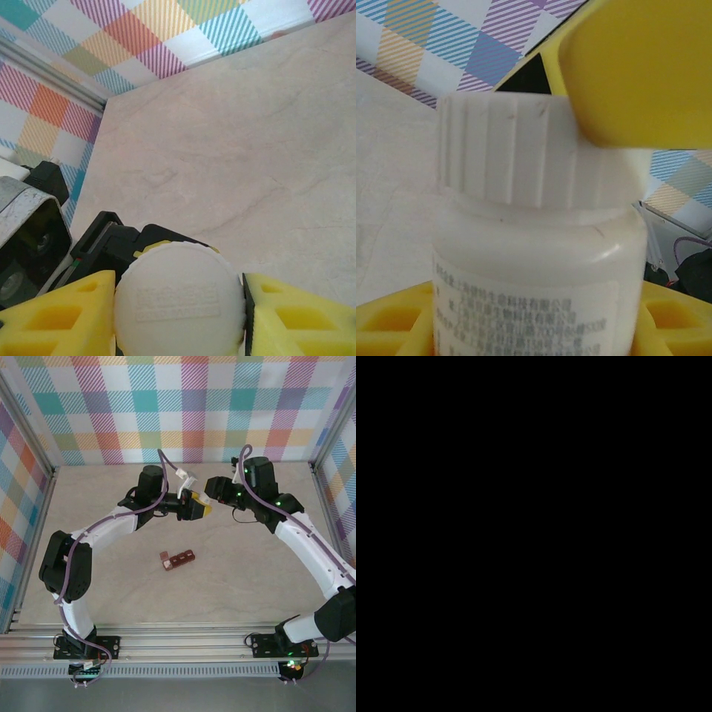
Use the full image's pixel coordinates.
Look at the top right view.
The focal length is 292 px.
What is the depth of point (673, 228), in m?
0.718
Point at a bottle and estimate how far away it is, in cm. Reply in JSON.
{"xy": [538, 267], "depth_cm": 5.0}
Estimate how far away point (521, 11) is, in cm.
53.0
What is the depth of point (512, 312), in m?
0.053
